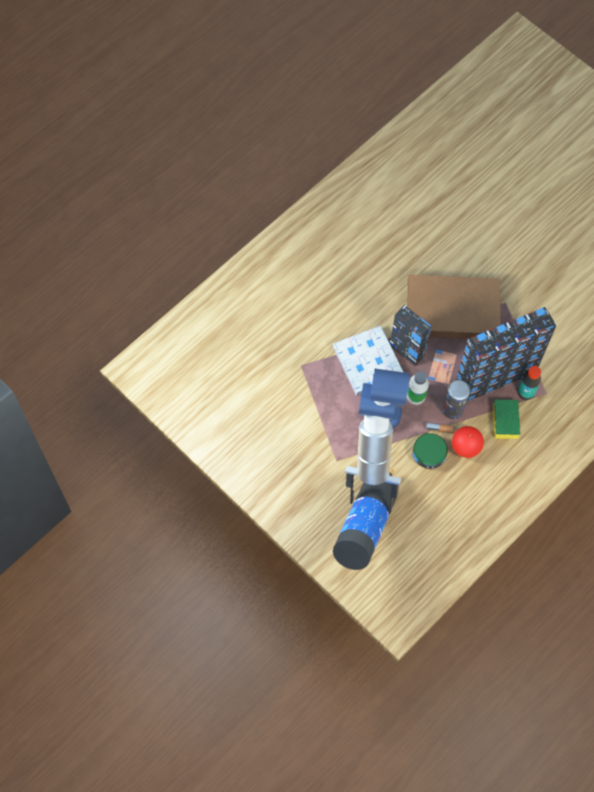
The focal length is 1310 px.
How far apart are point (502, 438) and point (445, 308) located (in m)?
0.368

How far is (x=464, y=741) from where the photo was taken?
3.644 m

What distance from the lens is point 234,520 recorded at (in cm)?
388.9

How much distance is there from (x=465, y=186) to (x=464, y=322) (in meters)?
0.434

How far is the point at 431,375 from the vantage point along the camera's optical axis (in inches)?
131.17

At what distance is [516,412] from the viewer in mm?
3259

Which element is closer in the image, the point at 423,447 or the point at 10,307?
the point at 423,447

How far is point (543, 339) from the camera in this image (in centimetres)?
313.9

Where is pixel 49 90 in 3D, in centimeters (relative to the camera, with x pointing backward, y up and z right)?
(-448.4, 104.4, -84.8)

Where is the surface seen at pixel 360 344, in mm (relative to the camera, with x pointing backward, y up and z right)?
(-3339, 131, 161)

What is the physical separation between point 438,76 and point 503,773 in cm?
232.6

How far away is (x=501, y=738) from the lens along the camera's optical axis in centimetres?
364.8

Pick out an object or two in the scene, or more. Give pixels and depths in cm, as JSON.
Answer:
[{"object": "card", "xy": [442, 366], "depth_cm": 334.1}, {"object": "battery", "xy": [439, 428], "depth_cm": 325.8}]

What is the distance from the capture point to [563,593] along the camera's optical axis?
381.0 centimetres

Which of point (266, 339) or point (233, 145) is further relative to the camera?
point (233, 145)

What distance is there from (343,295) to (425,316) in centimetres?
22.8

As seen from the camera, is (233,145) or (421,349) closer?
(421,349)

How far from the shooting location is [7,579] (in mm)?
3814
